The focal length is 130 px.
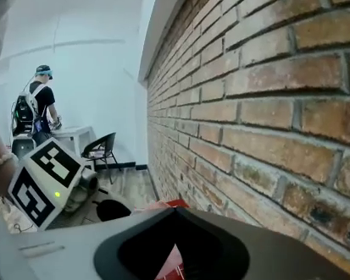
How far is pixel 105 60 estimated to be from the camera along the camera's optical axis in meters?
1.733

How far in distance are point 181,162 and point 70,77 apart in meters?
2.281

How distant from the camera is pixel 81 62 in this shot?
1.624 metres

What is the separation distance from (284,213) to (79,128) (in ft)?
6.869

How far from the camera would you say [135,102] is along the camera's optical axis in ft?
6.397

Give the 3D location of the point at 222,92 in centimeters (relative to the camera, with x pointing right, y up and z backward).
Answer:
(11.8, 12.0, -30.1)

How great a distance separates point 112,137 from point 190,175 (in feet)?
5.119

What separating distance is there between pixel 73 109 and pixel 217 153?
2295mm

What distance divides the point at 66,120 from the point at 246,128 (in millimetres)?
2438

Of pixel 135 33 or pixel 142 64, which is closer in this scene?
pixel 142 64

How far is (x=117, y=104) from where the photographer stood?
1.903 metres

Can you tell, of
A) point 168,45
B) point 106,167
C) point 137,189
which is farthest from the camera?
point 106,167

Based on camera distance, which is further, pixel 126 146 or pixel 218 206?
pixel 126 146

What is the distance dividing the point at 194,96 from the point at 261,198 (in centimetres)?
37.3

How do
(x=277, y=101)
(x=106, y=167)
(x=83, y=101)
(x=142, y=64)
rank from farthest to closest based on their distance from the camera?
(x=106, y=167) → (x=83, y=101) → (x=142, y=64) → (x=277, y=101)

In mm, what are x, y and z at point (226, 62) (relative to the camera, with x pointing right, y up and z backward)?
(124, 193, -277)

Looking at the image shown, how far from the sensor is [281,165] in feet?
0.541

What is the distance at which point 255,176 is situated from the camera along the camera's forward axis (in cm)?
21.3

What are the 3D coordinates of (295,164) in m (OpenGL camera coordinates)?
(0.175, -0.034, -0.142)

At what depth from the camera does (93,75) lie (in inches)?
67.93

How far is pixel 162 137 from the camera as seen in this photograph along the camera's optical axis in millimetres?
939

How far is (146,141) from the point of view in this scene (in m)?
2.105

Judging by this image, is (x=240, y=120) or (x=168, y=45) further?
(x=168, y=45)
